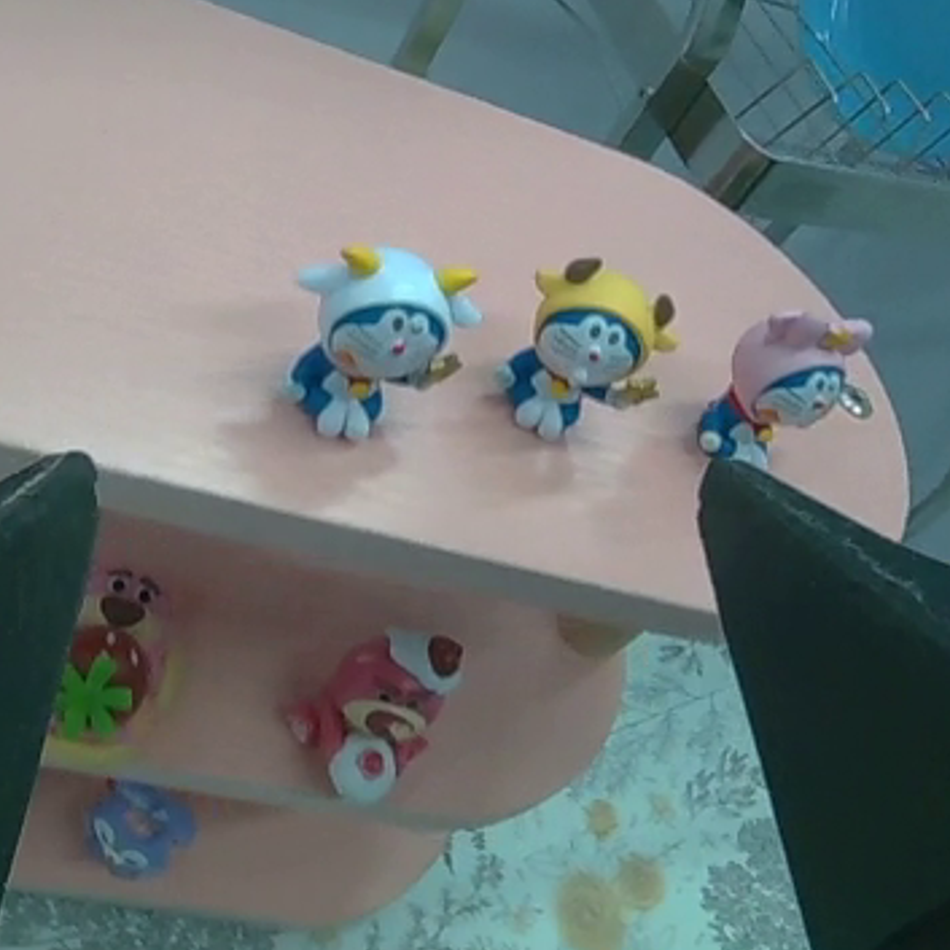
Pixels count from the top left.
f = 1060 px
Splitting the image with a vertical line between the pink-hooded figurine at (784, 386) and the red-and-white toy at (375, 701), is the red-and-white toy at (375, 701) in the left or right part?
=> left
After rotating the image 180 degrees, is the pink bear toy at (114, 647) on the left or right of the white-hooded figurine at (380, 340)?
=> right
Which side of the frame, right or left, would you cut away to lose the yellow-hooded figurine at (590, 345) while keeping the red-and-white toy at (375, 701)?
=> right
Imagine showing someone this image flipped left-to-right; which object would they see farther left, the white-hooded figurine at (380, 340) or the yellow-hooded figurine at (590, 345)?
=> the yellow-hooded figurine
If the pink bear toy at (114, 647) and the pink-hooded figurine at (784, 386) exchange spots in this image, where does the pink-hooded figurine at (784, 386) sit relative to the pink bear toy at (114, 647), left or right?
=> left
